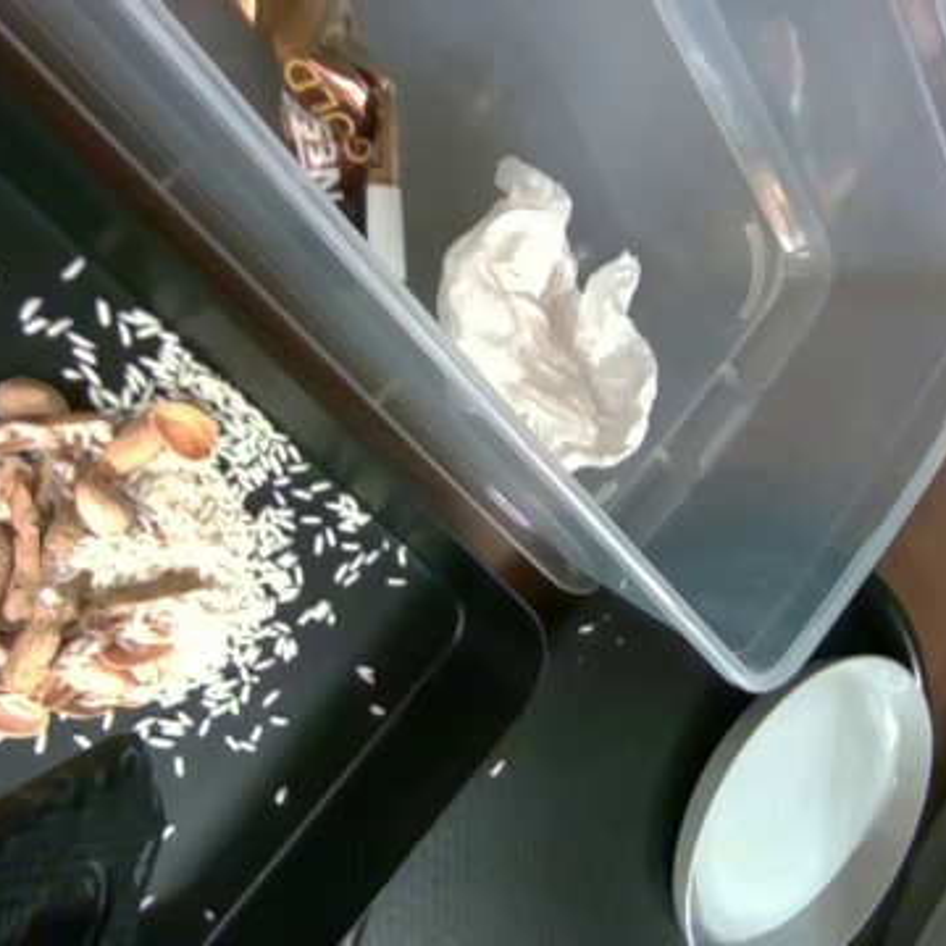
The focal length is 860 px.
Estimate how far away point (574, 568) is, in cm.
32.8
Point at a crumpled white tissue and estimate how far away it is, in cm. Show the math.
Pixel: (553, 303)
Edges: (468, 230), (650, 412)
Size in the image = √((650 - 468)² + (412 - 230)²) = 257 px
Physical size ≈ 7.4 cm
Distance = focal length · physical size / size in the image = 860 · 7.4 / 257 = 24.8 cm
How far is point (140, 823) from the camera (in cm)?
9.2
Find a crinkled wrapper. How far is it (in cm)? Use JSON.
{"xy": [335, 119], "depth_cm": 21.6}
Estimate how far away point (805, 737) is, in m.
0.444
